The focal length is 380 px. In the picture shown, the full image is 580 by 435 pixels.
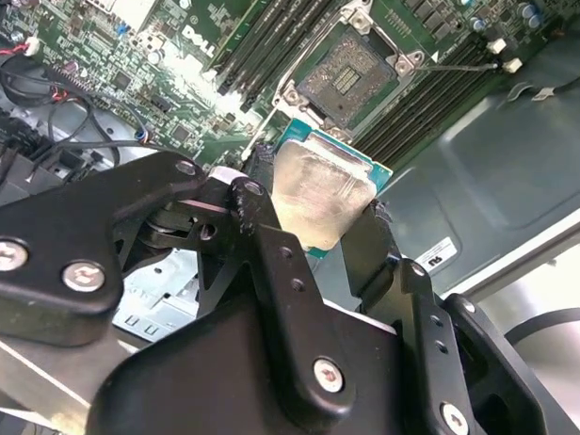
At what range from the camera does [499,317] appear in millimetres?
356

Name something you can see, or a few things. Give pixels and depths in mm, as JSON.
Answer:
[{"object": "cpu", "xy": [321, 191], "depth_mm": 144}]

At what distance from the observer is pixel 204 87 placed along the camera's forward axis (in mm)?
289

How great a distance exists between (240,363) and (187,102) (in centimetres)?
27.0

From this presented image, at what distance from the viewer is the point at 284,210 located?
14.9 centimetres

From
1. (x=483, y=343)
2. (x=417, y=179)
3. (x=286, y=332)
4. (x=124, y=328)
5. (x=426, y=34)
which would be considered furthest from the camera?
(x=124, y=328)

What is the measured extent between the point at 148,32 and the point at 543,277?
0.404 meters

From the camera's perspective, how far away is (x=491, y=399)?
9.2 cm

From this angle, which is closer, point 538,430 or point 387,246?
point 538,430

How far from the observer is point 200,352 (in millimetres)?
62

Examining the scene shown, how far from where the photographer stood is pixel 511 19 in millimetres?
257

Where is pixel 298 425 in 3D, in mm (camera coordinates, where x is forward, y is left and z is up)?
(59, -1, -33)

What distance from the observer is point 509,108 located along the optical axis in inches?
10.54

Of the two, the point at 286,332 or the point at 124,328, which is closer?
the point at 286,332

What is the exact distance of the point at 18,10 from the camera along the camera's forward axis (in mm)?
260

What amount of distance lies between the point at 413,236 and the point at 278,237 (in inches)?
7.81

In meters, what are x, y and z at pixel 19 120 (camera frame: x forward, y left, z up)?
(0.250, 0.183, 0.065)

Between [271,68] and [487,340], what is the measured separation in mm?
239
